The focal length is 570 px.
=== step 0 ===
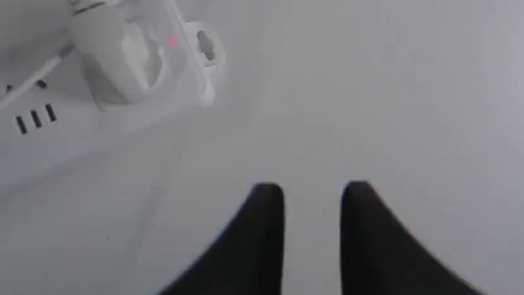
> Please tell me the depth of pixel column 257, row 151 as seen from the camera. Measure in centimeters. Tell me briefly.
28.1 cm, roughly.
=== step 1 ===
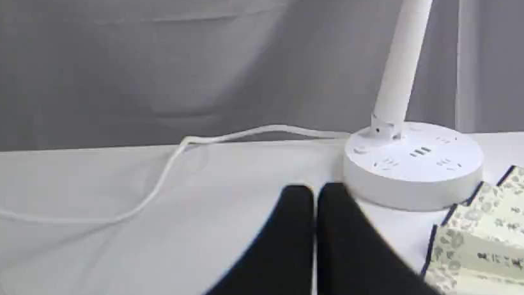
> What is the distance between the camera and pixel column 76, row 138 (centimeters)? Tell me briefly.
I'd estimate 155.2 cm.
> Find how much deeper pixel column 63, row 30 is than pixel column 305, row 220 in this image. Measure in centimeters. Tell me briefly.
Approximately 135.4 cm.
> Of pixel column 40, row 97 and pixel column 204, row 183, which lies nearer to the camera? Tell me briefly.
Pixel column 204, row 183 is closer.
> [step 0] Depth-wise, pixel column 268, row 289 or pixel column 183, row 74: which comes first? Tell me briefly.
Going with pixel column 268, row 289.
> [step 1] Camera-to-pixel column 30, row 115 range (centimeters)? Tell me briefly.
Maybe 153.6 cm.
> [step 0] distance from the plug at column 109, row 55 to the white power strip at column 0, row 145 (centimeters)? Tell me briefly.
Best guess: 6.2 cm.
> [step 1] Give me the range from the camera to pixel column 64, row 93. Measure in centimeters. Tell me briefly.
It's roughly 151.1 cm from the lens.
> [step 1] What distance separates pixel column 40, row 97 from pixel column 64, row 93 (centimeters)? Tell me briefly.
Best guess: 6.4 cm.
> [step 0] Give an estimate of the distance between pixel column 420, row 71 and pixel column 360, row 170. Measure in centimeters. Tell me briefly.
approx 5.8 cm
